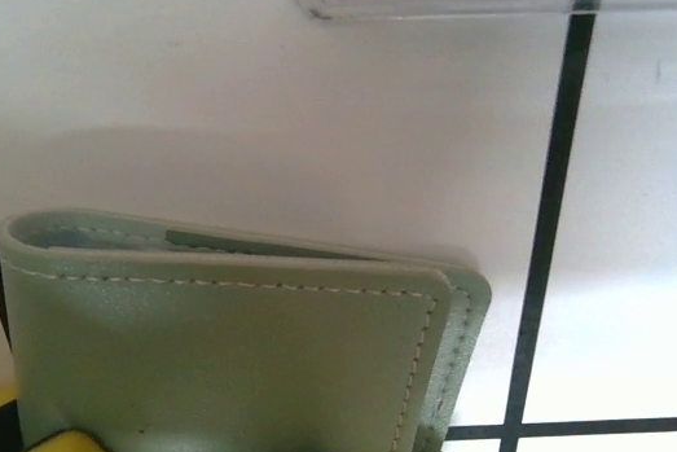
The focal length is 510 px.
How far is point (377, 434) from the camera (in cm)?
8.5
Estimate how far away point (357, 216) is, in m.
0.082
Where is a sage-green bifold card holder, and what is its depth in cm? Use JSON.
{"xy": [219, 358], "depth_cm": 7.7}
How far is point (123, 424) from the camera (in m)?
0.083
